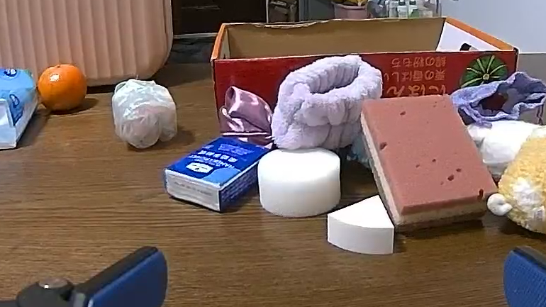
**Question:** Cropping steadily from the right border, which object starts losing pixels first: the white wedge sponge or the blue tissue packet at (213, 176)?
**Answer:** the white wedge sponge

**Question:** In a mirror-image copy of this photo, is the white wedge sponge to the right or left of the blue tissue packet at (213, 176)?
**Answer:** left

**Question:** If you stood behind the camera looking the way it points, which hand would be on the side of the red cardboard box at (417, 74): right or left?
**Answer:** right

